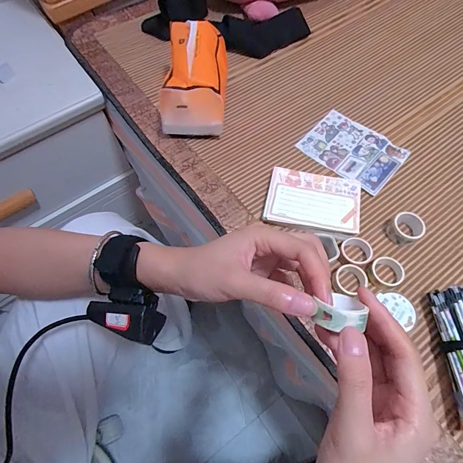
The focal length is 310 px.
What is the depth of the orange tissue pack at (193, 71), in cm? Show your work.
Opposite edges: (198, 20), (189, 135)
True size ≈ 16.8 cm
Apparent size = sqrt((198 - 189)^2 + (135 - 20)^2) = 115 px
Distance from the camera = focal length * true size / apparent size = 310 * 16.8 / 115 = 45.3 cm
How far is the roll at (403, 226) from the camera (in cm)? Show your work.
Opposite edges: (385, 228), (426, 228)
True size ≈ 5.1 cm
Apparent size = 426 - 385 = 41 px
Distance from the camera = focal length * true size / apparent size = 310 * 5.1 / 41 = 38.6 cm
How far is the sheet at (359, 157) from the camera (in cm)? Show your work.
Opposite edges: (313, 126), (393, 175)
True size ≈ 13.8 cm
Apparent size = sqrt((393 - 313)^2 + (175 - 126)^2) = 94 px
Distance from the camera = focal length * true size / apparent size = 310 * 13.8 / 94 = 45.5 cm
